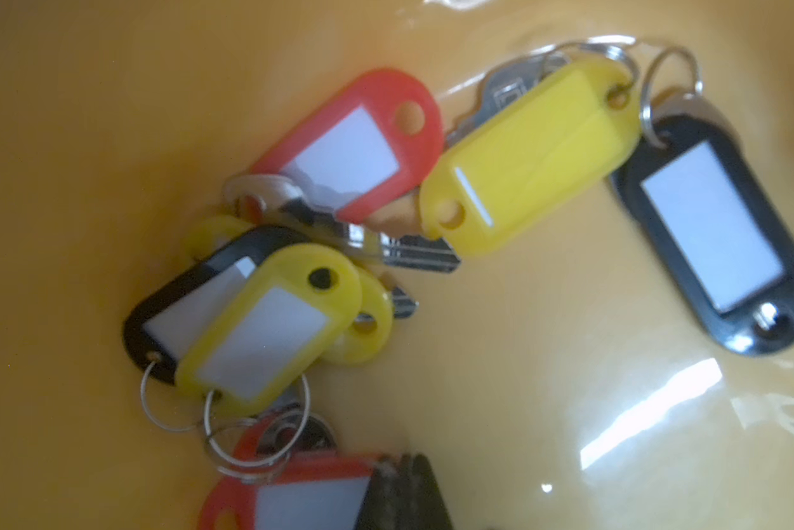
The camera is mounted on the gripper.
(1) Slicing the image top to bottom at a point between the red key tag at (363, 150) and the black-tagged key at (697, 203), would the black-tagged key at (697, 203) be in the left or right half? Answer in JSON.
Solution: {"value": "right"}
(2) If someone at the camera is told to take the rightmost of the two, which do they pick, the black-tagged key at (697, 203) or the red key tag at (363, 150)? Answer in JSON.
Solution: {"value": "the black-tagged key"}
